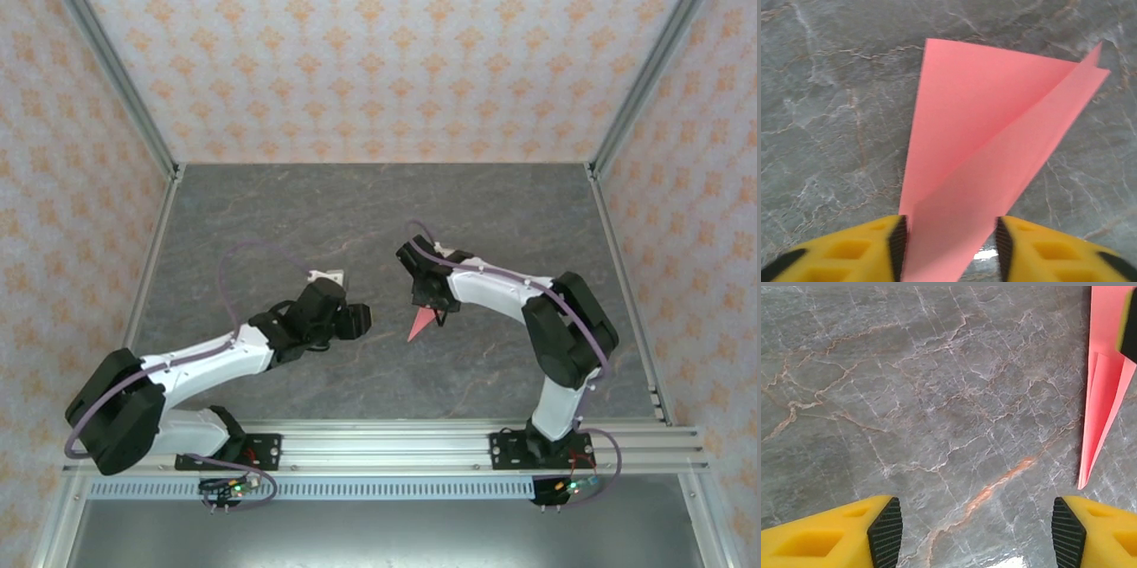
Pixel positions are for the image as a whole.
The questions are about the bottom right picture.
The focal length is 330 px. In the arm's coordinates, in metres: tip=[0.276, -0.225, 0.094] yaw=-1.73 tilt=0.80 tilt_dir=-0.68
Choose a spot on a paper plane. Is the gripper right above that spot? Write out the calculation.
Paper plane: at (1104, 388)
Spot straight below the gripper: (903, 491)
Offset right in the image ≈ 0.142 m
Offset up in the image ≈ 0.065 m
Image right, in the arm's axes = (cos(yaw), sin(yaw)) = (cos(-1.73), sin(-1.73)) = (-0.159, -0.987)
Image up, in the arm's axes = (-sin(yaw), cos(yaw)) = (0.987, -0.159)
Move = offset right × image right + offset up × image up = 0.142 × (-0.159, -0.987) + 0.065 × (0.987, -0.159) = (0.042, -0.150) m
New position = tip + move = (0.276, -0.225) + (0.042, -0.150) = (0.318, -0.375) m
Length of the move = √(0.042² + (-0.150)²) = 0.156 m
Lined up (within 0.02 m)? 0.156 ≥ 0.02, so no
